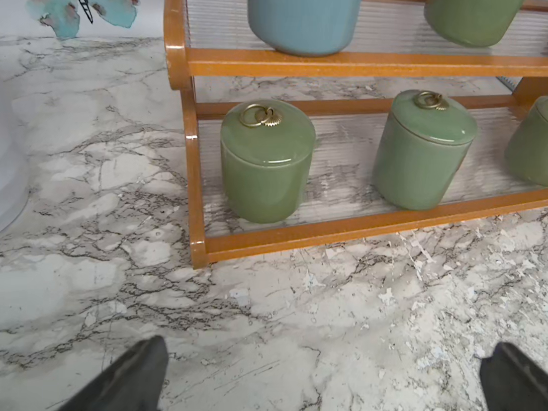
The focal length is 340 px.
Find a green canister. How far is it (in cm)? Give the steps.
Position in the image: (429, 128)
Edges: (382, 134), (459, 167)
Span in the image = √((459 - 382)² + (167 - 134)²) = 84 px
True span ≈ 7.3 cm
Depth = focal length × true span / span in the image = 340 × 7.3 / 84 = 29.5 cm
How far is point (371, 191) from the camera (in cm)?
36.9
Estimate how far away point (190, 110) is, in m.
0.292
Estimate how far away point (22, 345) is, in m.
0.226
